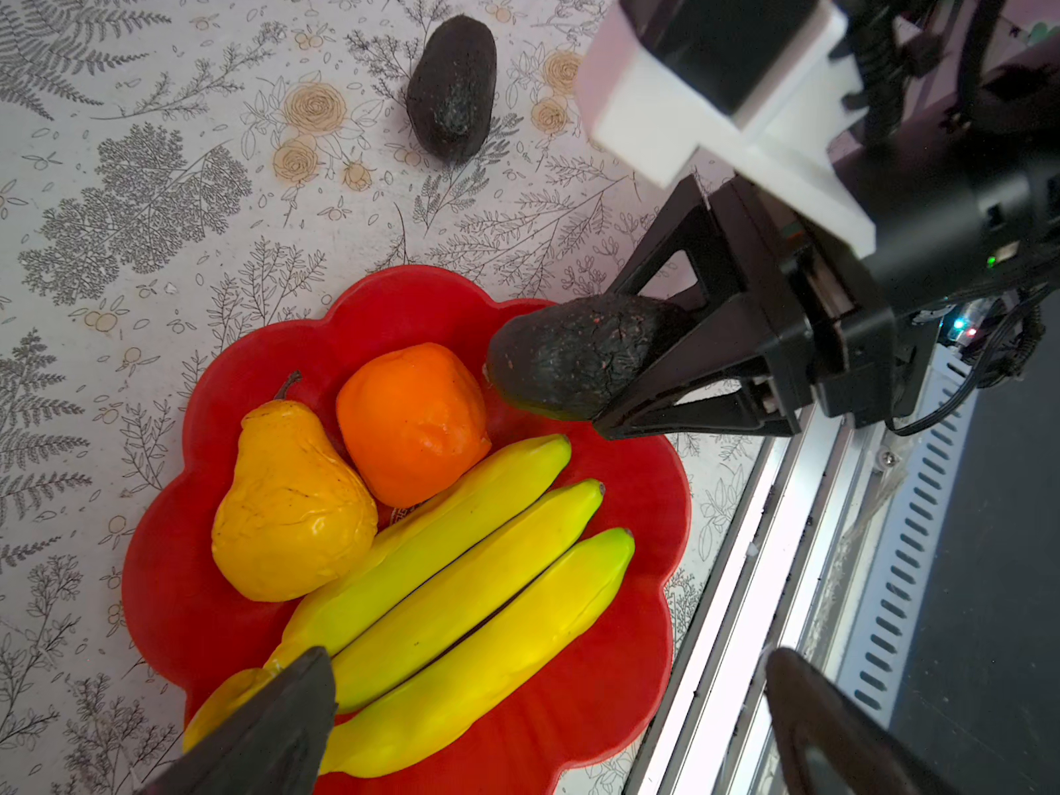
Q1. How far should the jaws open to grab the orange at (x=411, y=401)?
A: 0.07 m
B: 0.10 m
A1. A: 0.07 m

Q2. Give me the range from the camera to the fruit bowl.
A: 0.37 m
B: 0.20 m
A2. B: 0.20 m

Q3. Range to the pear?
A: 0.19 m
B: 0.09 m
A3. A: 0.19 m

